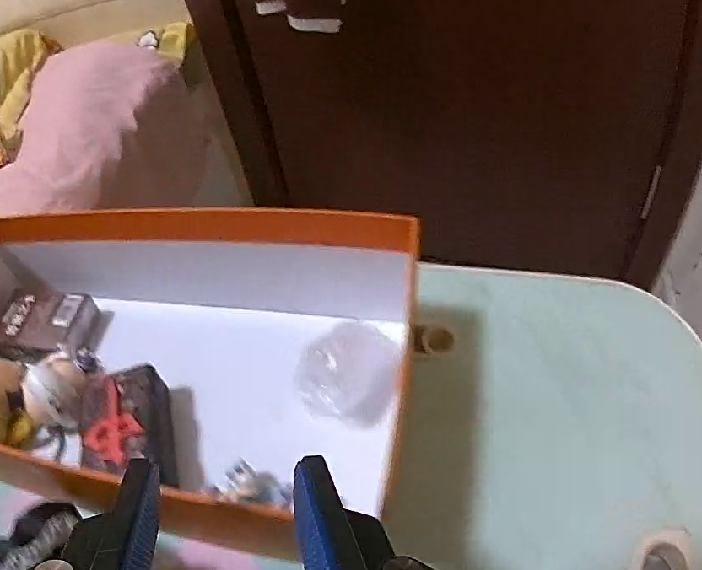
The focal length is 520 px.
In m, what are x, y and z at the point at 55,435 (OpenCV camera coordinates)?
(-0.143, 0.074, 0.216)

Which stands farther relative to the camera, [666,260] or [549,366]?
[666,260]

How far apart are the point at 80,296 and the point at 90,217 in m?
0.050

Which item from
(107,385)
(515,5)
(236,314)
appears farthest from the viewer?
(515,5)

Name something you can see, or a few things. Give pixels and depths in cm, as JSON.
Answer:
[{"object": "dark door", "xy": [479, 63], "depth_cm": 70.1}, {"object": "dark card", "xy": [116, 426], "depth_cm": 19.1}, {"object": "brown packet", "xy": [49, 320], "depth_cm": 24.4}]

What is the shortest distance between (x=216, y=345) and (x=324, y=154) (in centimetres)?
70.8

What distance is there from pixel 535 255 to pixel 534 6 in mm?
486

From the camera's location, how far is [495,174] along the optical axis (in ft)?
2.793

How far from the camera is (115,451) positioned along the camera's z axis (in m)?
0.182

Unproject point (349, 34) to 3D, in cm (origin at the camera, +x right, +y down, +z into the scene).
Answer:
(1.6, -37.3, 71.1)

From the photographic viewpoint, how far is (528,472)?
8.06 inches

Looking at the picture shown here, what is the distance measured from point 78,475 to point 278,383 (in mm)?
112

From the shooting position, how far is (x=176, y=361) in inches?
9.75

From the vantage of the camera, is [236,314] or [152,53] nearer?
[236,314]

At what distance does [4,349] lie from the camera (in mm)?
239

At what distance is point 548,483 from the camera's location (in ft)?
0.657

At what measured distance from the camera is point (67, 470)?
13.7 centimetres

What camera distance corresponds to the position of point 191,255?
0.798 ft
